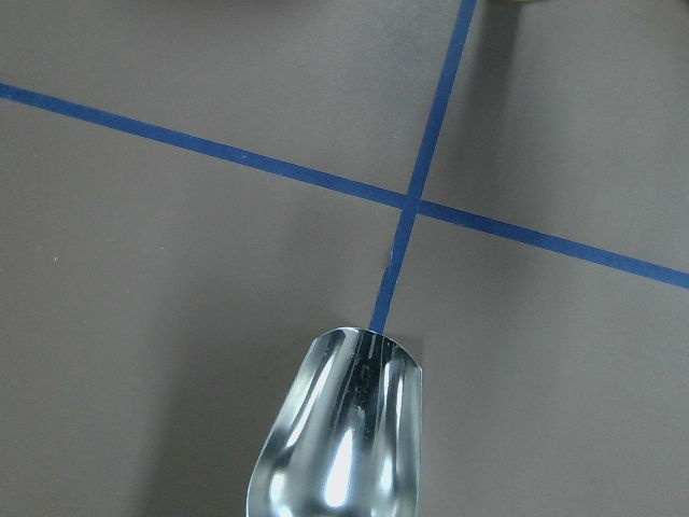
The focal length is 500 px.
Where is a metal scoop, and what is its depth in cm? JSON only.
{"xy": [340, 452], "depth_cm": 29.4}
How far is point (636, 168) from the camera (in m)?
0.336
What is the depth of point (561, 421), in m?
0.323
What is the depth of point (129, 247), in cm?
33.3
